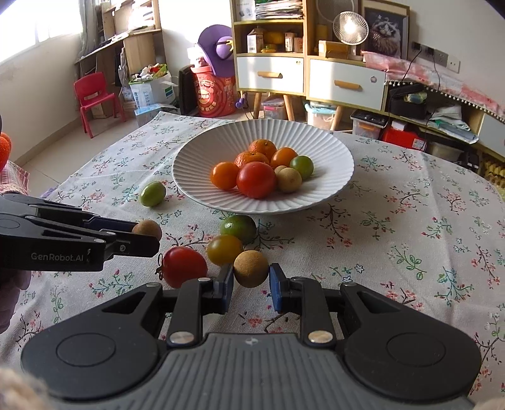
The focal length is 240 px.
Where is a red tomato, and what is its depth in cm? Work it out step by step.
Pixel: (256, 181)
Endpoints: (236, 180), (276, 180)
Apparent size = 276 − 236 = 40 px
Real size ≈ 3.8 cm
Distance = focal length × real size ÷ apparent size = 240 × 3.8 ÷ 40 = 22.8 cm
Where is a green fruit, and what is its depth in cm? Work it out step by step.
Pixel: (240, 226)
Endpoints: (223, 220), (256, 234)
Apparent size = √((256 − 223)² + (234 − 220)²) = 36 px
Real size ≈ 3.2 cm
Distance = focal length × real size ÷ apparent size = 240 × 3.2 ÷ 36 = 21.3 cm
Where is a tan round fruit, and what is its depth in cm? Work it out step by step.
Pixel: (251, 265)
Endpoints: (251, 250), (251, 287)
Apparent size = 287 − 250 = 37 px
Real size ≈ 2.3 cm
Distance = focal length × real size ÷ apparent size = 240 × 2.3 ÷ 37 = 14.9 cm
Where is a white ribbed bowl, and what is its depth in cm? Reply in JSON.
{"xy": [220, 144], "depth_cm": 31.0}
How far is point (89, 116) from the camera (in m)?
1.844
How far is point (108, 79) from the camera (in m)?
1.528
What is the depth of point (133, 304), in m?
0.076
